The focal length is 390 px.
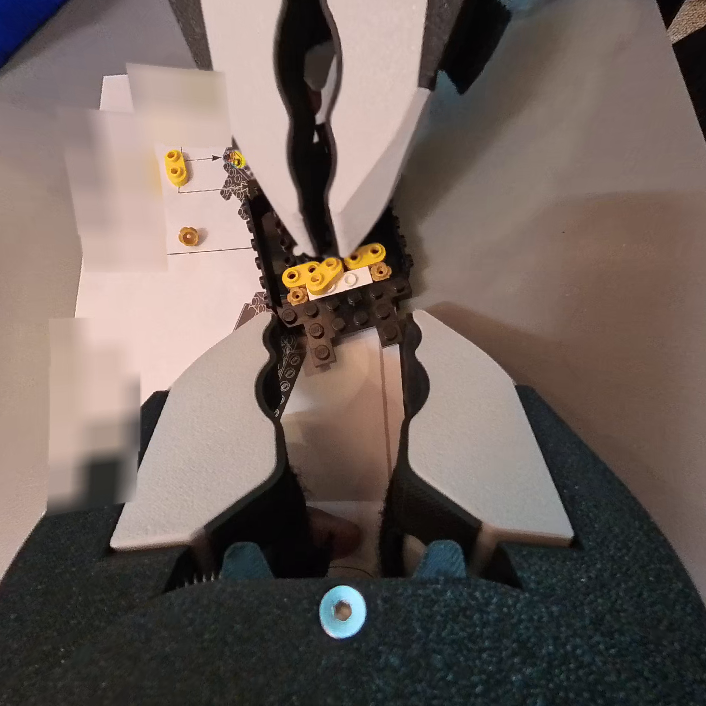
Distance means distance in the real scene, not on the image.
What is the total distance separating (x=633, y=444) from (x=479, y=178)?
4.51 inches

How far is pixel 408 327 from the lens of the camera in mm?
120

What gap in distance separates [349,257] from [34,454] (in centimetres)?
14.0

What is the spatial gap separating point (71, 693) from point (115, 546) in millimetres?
20

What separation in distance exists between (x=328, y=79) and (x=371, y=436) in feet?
0.476

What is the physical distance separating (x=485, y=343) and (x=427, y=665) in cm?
11.4

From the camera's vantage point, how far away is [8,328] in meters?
0.156

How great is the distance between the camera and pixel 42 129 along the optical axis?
178 millimetres

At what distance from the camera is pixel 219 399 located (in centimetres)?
8.9

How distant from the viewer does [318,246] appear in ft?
0.441

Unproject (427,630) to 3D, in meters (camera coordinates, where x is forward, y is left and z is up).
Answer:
(0.049, -0.009, -0.034)

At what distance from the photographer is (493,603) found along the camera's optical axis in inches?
2.04

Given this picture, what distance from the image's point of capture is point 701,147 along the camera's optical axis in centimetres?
15.7

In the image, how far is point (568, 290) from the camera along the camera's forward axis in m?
0.148

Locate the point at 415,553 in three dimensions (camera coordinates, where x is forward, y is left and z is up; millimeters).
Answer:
(128, -20, -64)

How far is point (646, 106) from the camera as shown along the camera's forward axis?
0.534ft

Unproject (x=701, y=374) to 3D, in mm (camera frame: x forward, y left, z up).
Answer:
(138, -121, -7)

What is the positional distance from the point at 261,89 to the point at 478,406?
105 millimetres
